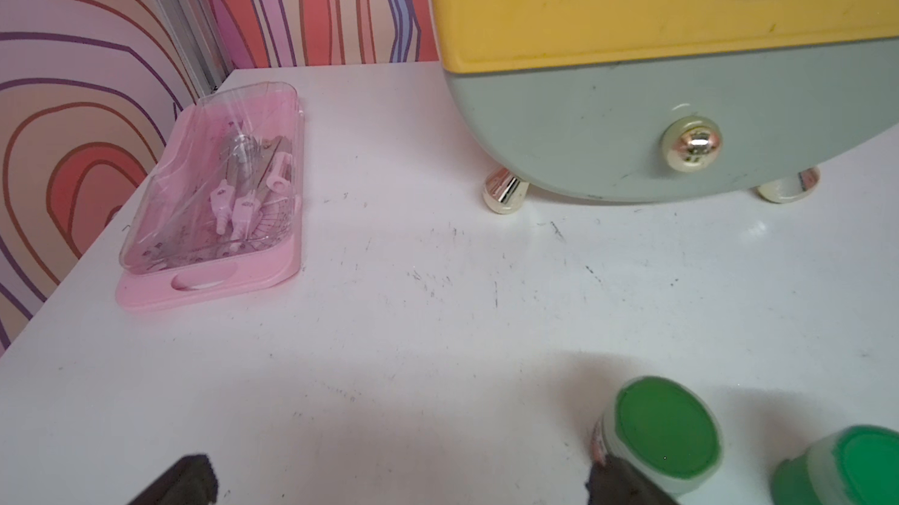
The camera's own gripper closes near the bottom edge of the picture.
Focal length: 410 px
gripper-frame offset to the green can @ column 870, row 497? Give it in meters.
right by 0.139, then down by 0.027, then forward by 0.013

Along the approach direction, how far must the gripper still advance to reach the pink case @ column 183, row 263? Give it in meters. Leave out the unit.
0.152

distance left right from fingers to the pink case @ column 183, row 263? Give it in meters.
left by 0.128

